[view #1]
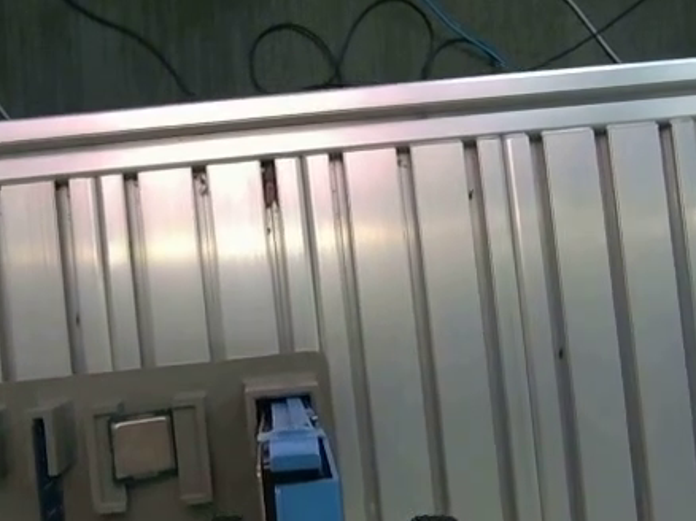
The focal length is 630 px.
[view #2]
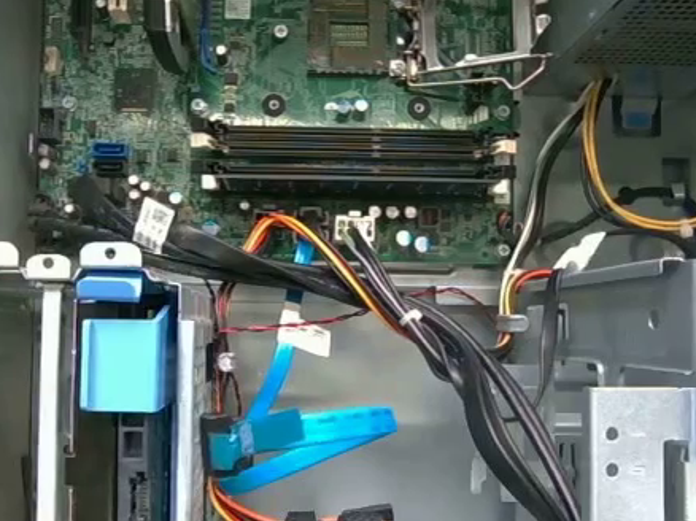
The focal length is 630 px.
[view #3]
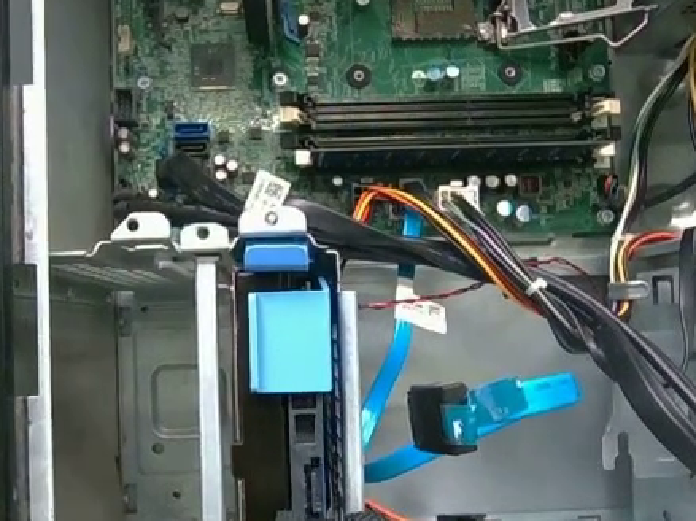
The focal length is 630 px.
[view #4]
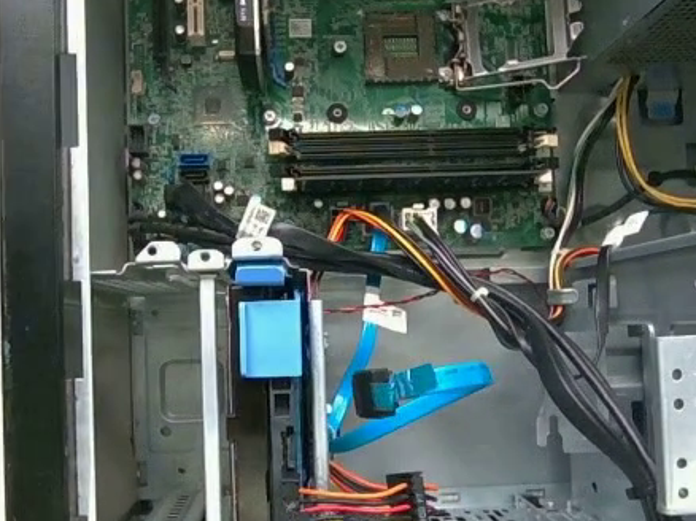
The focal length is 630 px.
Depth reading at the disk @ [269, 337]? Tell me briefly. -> It's roughly 21.3cm from the lens.
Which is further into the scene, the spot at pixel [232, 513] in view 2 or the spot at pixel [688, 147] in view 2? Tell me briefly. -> The spot at pixel [688, 147] in view 2 is more distant.
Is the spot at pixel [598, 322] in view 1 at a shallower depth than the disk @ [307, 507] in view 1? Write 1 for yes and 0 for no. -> 0
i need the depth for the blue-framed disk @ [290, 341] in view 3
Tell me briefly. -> 16.0cm, roughly.
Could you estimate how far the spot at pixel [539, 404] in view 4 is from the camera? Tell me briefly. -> It's roughly 38.1cm from the lens.
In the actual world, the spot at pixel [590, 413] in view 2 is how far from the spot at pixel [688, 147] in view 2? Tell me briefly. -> Close to 23.7cm.
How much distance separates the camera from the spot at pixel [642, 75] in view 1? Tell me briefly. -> 39.8cm or so.
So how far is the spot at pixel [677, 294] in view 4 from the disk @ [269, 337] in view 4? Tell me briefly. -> Roughly 16.9cm.
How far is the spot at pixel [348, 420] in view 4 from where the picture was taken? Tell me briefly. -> Roughly 34.8cm from the viewpoint.
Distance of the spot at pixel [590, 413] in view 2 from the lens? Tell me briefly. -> Roughly 17.9cm.
